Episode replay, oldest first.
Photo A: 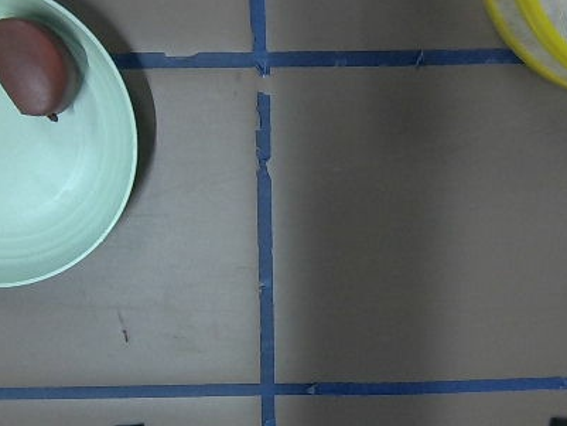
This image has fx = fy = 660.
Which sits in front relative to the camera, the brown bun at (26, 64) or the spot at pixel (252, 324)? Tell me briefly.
The brown bun at (26, 64), it seems.
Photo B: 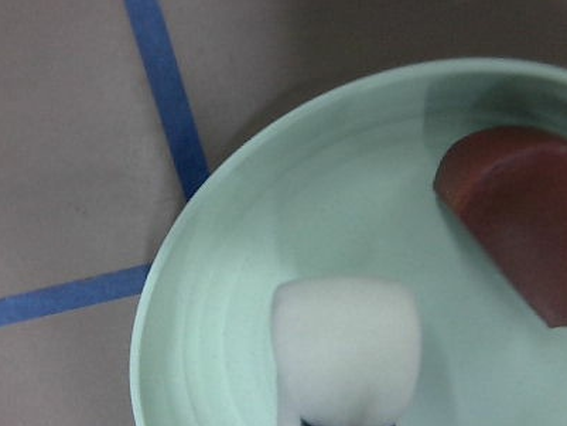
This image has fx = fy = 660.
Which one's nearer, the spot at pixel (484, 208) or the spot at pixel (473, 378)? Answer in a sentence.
Pretty sure it's the spot at pixel (484, 208).
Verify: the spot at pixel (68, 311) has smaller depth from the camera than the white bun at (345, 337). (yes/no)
no
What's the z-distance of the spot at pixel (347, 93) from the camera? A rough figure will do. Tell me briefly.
About 176 millimeters.
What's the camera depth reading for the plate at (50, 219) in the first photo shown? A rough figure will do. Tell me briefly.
Estimated at 452 millimeters.
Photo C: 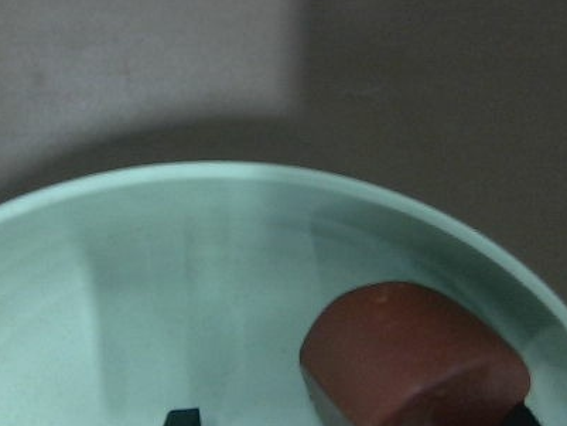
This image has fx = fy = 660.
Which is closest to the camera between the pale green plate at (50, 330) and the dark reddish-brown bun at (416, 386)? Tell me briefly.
The dark reddish-brown bun, it seems.
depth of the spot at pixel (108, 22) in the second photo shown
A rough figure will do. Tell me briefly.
196 millimeters, roughly.
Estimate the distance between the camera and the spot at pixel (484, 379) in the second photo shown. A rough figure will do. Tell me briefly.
Looks like 234 millimeters.
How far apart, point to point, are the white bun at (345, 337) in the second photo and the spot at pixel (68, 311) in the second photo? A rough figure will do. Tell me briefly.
Roughly 113 millimeters in a straight line.
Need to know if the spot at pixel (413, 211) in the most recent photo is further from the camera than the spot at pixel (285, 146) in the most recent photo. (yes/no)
no
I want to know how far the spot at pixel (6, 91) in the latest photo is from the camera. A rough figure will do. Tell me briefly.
Roughly 143 millimeters.
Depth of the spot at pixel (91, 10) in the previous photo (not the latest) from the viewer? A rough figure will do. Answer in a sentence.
That's 195 millimeters.
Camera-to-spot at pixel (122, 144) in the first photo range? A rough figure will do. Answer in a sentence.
That's 430 millimeters.
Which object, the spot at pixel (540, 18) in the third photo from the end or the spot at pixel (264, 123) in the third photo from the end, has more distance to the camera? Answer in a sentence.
The spot at pixel (264, 123) in the third photo from the end lies farther out.
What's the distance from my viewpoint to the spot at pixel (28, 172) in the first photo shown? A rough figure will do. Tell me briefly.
Roughly 446 millimeters.
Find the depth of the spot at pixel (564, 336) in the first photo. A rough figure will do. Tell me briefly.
Around 480 millimeters.
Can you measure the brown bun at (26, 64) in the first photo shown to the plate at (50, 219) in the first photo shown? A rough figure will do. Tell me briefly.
Around 110 millimeters.
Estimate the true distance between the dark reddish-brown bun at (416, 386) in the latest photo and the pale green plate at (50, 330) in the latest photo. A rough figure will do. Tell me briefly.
approx 84 millimeters
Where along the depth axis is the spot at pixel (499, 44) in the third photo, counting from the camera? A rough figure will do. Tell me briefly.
Maybe 146 millimeters.
